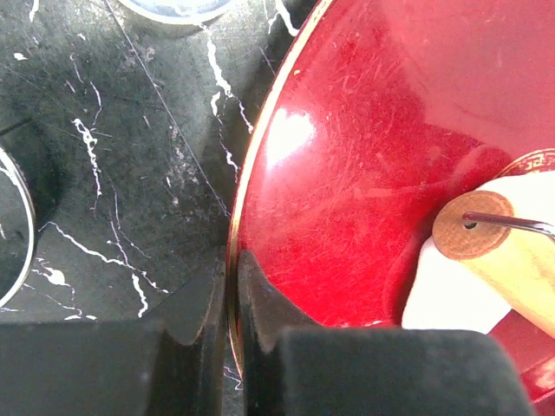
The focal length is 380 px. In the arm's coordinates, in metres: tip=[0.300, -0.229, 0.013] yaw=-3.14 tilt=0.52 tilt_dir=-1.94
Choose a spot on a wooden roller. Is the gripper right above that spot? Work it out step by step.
Wooden roller: pixel (510, 256)
Where the gripper would land: (230, 255)
Error right in the image: about 0.098 m
Error up in the image: about 0.007 m
Image right, in the arm's axes = (cos(yaw), sin(yaw)) = (cos(-3.14), sin(-3.14)) = (-1.000, -0.002)
Image up, in the arm's axes = (-sin(yaw), cos(yaw)) = (0.002, -1.000)
Move = error right * image right + error up * image up = 0.098 * (-1.000, -0.002) + 0.007 * (0.002, -1.000) = (-0.098, -0.007) m
Target = tip + move = (0.300, -0.229) + (-0.098, -0.007) = (0.202, -0.236) m
Length of the move = sqrt((-0.098)^2 + (-0.007)^2) = 0.098 m
Lined up (within 0.02 m)? 0.098 >= 0.02, so no
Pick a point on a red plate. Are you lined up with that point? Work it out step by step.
Red plate: pixel (434, 94)
Where the gripper would land: (230, 255)
Error right in the image: about 0.077 m
Error up in the image: about 0.061 m
Image right, in the arm's axes = (cos(yaw), sin(yaw)) = (cos(-3.14), sin(-3.14)) = (-1.000, -0.002)
Image up, in the arm's axes = (-sin(yaw), cos(yaw)) = (0.002, -1.000)
Move = error right * image right + error up * image up = 0.077 * (-1.000, -0.002) + 0.061 * (0.002, -1.000) = (-0.077, -0.061) m
Target = tip + move = (0.300, -0.229) + (-0.077, -0.061) = (0.223, -0.290) m
Length of the move = sqrt((-0.077)^2 + (-0.061)^2) = 0.098 m
Lined up (within 0.02 m)? 0.098 >= 0.02, so no
